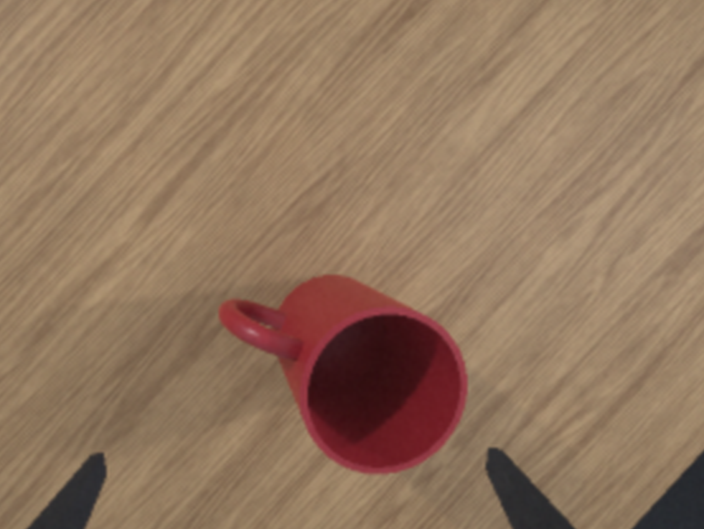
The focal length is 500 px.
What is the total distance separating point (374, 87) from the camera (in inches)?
11.62

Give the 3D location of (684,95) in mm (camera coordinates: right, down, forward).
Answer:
(204, -106, 348)

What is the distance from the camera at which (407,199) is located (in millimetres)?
308

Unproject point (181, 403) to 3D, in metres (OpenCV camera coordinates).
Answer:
(-0.101, 0.081, 0.285)

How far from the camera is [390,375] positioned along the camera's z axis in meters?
0.285

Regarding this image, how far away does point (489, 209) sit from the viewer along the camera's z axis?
0.322m

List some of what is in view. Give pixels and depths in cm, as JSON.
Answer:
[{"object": "mug", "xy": [362, 372], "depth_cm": 30.8}]

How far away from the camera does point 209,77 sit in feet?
0.885

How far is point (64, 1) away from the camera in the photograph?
0.807 feet

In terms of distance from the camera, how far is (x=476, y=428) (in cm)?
33.7

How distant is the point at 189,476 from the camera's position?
29.1cm
